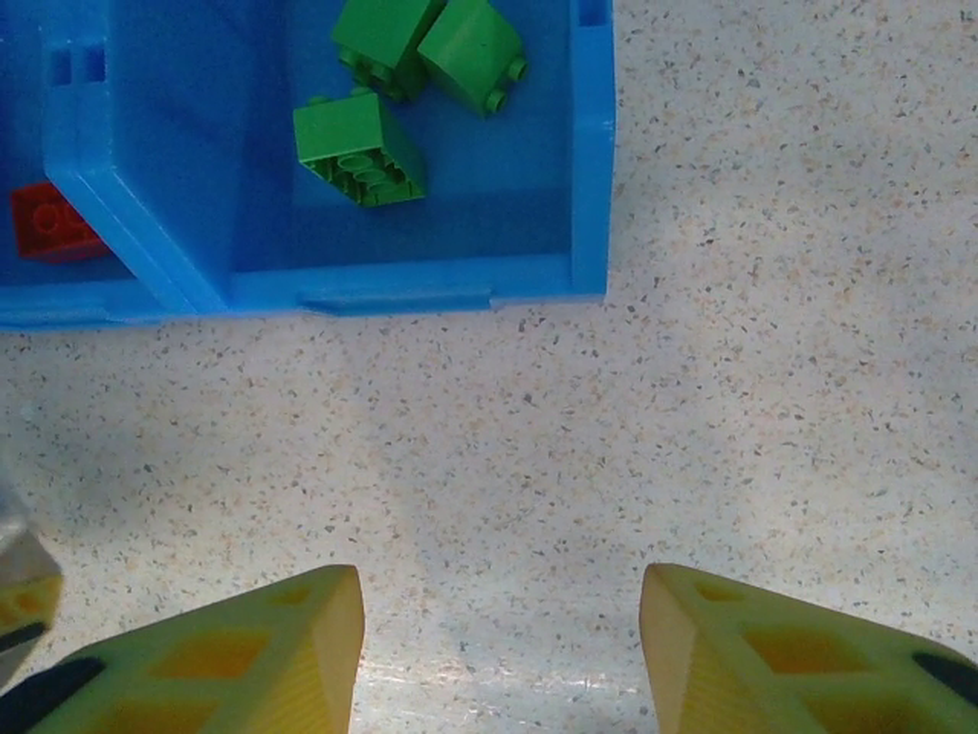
In an image editor, if I drag the gripper horizontally until it overlaps the green brick seen at (352, 141), which direction, left or right, do I drag?
A: left
B: right
A
Rotate the picture so its left edge becomes the top. Is the red lego seen at (52, 233) now above or below the green brick seen at (352, 141)?
A: below
B: above
B
Which direction, left or right, do you sweep the red lego seen at (52, 233) to get it farther from the gripper, as the camera sees it?
A: right
B: left
B
